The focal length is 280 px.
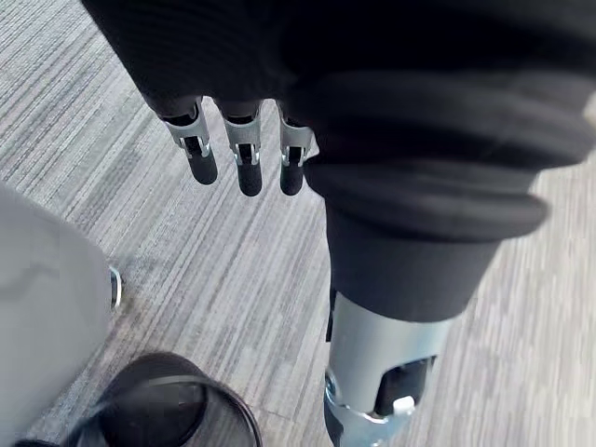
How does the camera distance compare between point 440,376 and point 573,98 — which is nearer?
point 573,98

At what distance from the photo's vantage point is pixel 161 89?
69 mm

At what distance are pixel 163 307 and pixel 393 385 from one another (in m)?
0.58

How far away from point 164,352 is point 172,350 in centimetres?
1.5

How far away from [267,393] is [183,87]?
695 mm

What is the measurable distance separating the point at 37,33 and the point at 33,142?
0.676ft

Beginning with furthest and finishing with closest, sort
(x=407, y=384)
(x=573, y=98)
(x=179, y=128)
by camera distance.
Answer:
1. (x=179, y=128)
2. (x=407, y=384)
3. (x=573, y=98)

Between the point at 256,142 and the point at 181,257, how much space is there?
0.48 meters

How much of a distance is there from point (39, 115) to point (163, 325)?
1.407ft

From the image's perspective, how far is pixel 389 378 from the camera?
0.06 m

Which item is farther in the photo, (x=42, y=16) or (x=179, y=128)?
(x=42, y=16)

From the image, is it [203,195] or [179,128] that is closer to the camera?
[179,128]

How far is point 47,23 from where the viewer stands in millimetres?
505

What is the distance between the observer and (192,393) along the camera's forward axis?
551 millimetres

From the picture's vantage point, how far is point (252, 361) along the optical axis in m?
0.63

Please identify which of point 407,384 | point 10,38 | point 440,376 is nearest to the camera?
point 407,384

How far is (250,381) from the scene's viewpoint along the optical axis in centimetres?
61.9

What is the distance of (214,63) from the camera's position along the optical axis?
57mm

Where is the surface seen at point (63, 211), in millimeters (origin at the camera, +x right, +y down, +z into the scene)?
(-418, -36, 488)

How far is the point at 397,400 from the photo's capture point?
0.07m

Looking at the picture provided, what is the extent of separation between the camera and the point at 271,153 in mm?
723

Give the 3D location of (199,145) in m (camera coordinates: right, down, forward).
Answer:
(-0.057, -0.047, 0.153)

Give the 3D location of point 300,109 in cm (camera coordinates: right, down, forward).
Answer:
(-0.1, -2.4, 5.4)
